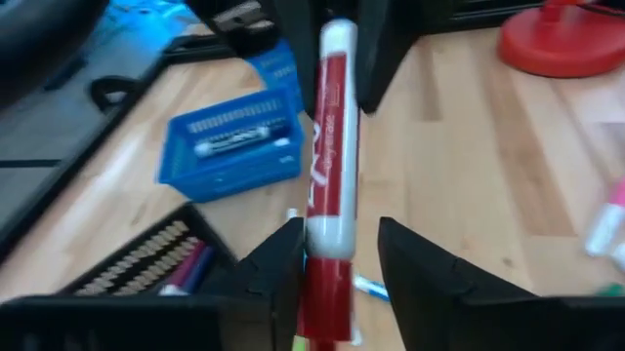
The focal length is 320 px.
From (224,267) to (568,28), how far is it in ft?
1.63

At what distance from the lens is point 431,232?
0.916 ft

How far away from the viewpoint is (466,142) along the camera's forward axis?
340mm

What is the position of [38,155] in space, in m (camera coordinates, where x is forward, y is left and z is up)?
(2.190, 1.931, 0.162)

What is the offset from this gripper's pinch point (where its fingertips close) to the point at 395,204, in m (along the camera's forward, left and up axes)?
(0.197, -0.068, -0.006)

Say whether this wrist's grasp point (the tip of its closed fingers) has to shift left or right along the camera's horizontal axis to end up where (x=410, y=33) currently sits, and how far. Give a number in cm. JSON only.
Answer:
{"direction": "right", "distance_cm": 3.2}

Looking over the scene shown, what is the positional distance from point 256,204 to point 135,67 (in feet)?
10.43

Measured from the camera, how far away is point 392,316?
9.43 inches

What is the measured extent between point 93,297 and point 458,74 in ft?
1.55

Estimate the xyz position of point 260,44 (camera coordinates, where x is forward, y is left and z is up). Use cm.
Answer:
(20.9, 3.6, 8.9)

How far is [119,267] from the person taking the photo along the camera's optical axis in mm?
269

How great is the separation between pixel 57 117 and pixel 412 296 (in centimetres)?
327.5

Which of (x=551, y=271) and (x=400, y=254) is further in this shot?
(x=551, y=271)

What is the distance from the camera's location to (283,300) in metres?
0.07

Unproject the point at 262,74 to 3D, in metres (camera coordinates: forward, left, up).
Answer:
(0.453, 0.075, 0.149)

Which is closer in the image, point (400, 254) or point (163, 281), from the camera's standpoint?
point (400, 254)

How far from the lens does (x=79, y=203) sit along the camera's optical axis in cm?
40.4

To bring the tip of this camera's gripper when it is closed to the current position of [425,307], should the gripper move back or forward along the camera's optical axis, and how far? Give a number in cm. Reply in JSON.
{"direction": "back", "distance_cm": 3.8}

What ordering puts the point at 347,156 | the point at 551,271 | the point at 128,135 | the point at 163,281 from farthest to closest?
the point at 128,135 → the point at 163,281 → the point at 551,271 → the point at 347,156

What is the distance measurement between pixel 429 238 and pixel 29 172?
8.771 ft

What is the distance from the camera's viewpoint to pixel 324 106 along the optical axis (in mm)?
114

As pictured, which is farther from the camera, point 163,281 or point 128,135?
point 128,135

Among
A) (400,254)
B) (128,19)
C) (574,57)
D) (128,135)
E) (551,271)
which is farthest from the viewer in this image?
(128,19)

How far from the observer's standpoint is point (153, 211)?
36.8cm

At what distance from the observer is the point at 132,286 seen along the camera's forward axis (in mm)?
284

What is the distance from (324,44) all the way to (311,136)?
0.898ft

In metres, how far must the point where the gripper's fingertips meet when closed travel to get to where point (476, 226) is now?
0.21
